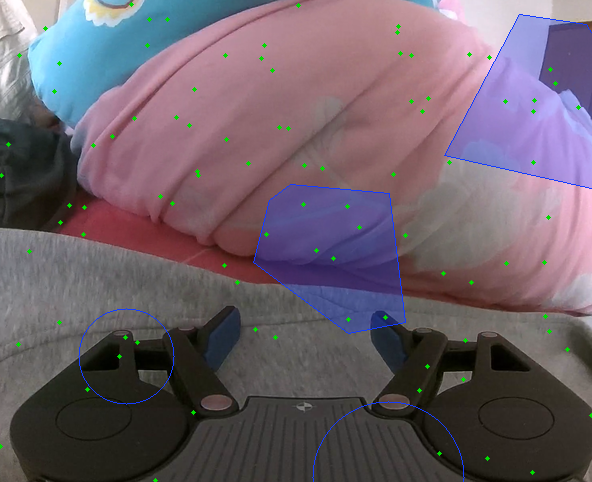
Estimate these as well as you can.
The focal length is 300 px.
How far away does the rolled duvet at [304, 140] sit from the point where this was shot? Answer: The range from the camera to the rolled duvet at [304, 140] is 14.1 cm.
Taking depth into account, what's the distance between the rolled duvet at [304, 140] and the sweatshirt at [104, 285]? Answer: The straight-line distance between the rolled duvet at [304, 140] and the sweatshirt at [104, 285] is 12.0 cm.
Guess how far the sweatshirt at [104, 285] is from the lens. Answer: The camera sees the sweatshirt at [104, 285] at a depth of 12.0 cm.
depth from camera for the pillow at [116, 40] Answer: In camera coordinates, the pillow at [116, 40] has a depth of 12.4 cm.
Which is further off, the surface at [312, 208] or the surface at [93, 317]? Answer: Of the surface at [312, 208] and the surface at [93, 317], the one with the larger depth is the surface at [312, 208].
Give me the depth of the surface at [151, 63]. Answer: Looking through the camera, the surface at [151, 63] is about 13.5 cm away.
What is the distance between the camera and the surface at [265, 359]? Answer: The surface at [265, 359] lies at roughly 13.1 cm from the camera.
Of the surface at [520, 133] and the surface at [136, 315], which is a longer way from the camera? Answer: Comparing the surface at [136, 315] and the surface at [520, 133], the more distant object is the surface at [520, 133].
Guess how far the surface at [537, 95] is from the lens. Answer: The depth at the surface at [537, 95] is 19.0 cm.
